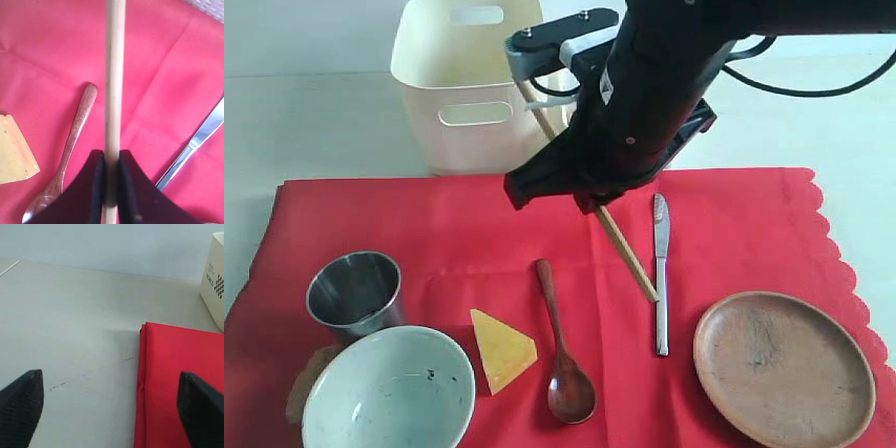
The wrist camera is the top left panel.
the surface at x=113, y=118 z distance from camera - 9.9 cm
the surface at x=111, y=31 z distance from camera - 8.7 cm
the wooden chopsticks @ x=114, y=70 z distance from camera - 9.2 cm
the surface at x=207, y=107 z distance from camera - 25.7 cm
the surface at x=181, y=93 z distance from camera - 25.7 cm
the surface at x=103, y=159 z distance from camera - 10.5 cm
